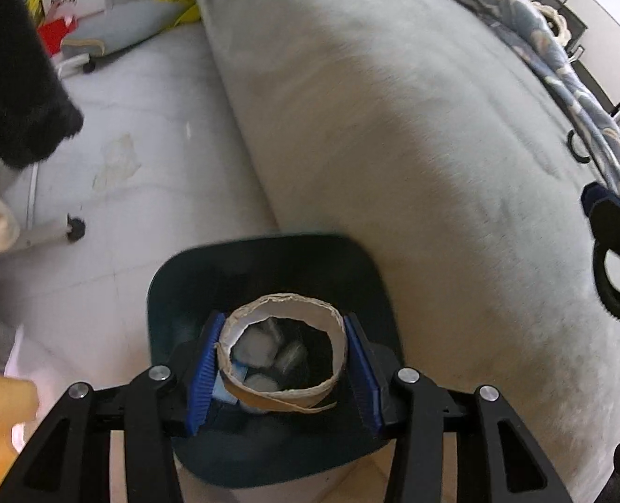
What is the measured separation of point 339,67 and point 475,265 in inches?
8.92

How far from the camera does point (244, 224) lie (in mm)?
567

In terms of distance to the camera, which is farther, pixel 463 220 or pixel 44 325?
pixel 44 325

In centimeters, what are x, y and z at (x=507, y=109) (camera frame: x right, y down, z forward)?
(20.2, -13.9, 21.3)

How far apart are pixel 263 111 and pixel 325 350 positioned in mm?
391

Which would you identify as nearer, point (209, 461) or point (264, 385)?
point (209, 461)

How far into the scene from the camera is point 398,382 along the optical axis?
7.6cm

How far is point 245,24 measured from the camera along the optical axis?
0.401m

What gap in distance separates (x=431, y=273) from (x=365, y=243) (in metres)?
0.078

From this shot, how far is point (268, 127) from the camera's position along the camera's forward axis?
41.1 centimetres

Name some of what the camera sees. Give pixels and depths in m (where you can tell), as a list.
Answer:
- dark blue bin (266, 263): 0.311 m
- cardboard tape ring (285, 397)

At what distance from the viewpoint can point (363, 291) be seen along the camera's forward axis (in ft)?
0.974

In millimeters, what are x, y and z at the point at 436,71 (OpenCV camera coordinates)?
(121, -162, 208)

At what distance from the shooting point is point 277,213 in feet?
1.537

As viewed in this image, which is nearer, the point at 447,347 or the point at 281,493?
the point at 447,347

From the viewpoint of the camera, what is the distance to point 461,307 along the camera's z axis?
189mm

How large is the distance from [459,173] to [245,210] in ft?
1.523

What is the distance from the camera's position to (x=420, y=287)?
22.2 centimetres
